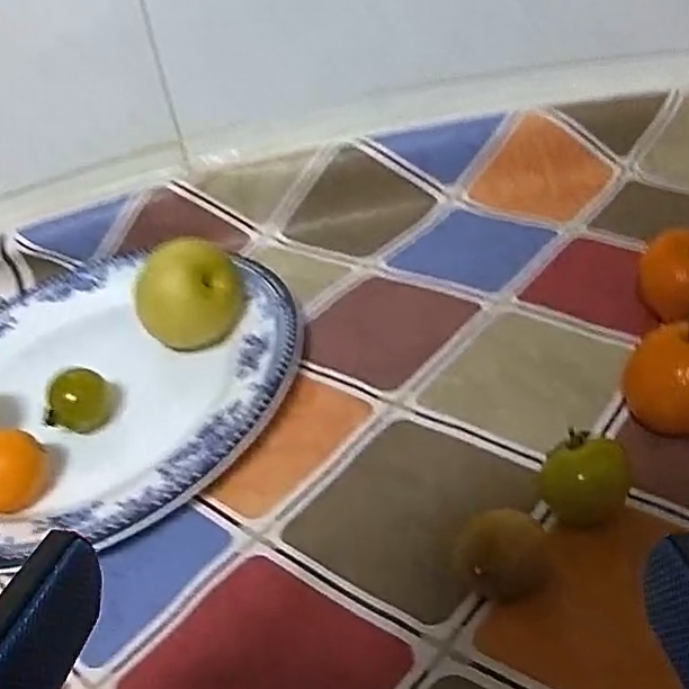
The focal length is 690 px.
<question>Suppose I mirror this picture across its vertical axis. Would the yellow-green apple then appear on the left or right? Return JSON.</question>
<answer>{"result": "right"}</answer>
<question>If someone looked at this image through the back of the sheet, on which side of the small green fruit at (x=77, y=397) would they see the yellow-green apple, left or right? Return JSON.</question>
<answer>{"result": "left"}</answer>
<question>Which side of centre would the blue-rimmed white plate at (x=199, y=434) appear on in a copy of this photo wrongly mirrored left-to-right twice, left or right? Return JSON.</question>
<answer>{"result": "left"}</answer>
